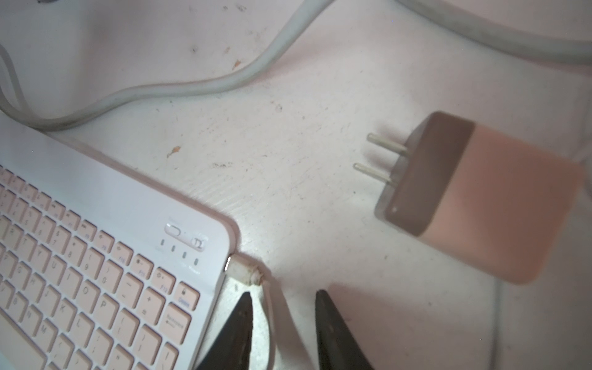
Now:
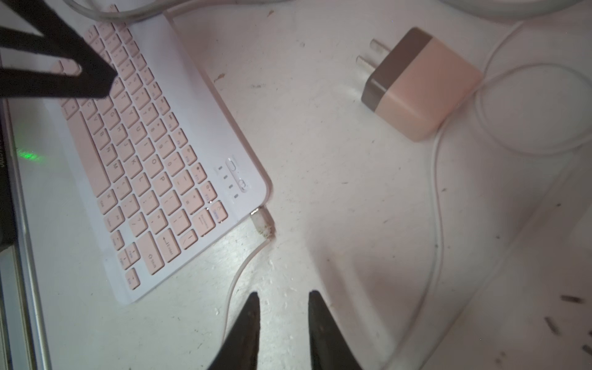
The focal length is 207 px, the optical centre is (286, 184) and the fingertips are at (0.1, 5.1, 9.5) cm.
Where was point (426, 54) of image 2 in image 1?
[476, 154]
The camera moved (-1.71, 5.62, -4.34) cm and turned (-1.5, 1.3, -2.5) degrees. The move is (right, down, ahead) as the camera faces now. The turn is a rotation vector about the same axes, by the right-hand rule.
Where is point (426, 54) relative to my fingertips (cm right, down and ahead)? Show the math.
In image 1: (476, 154)
Lens distortion: small, but non-square pixels can throw off triangulation
Depth: about 11.3 cm
Right of the camera: about 7.7 cm
Down from the camera: about -6.6 cm
Offset = (right, down, depth) - fingertips = (7.7, -6.6, 11.3) - (0.1, 5.1, 9.5) = (7.6, -11.7, 1.8) cm
Between the fingers? no
